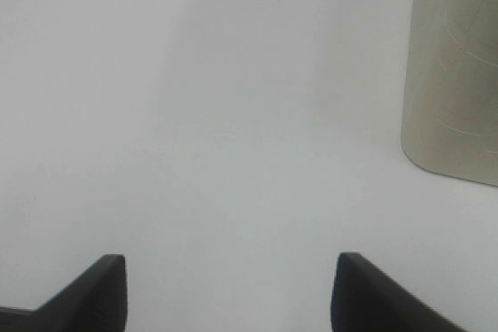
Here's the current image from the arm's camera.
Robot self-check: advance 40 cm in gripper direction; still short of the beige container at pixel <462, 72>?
no
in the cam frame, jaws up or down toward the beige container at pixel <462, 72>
Going by the hand-eye camera, the hand must shift toward the beige container at pixel <462, 72> up.
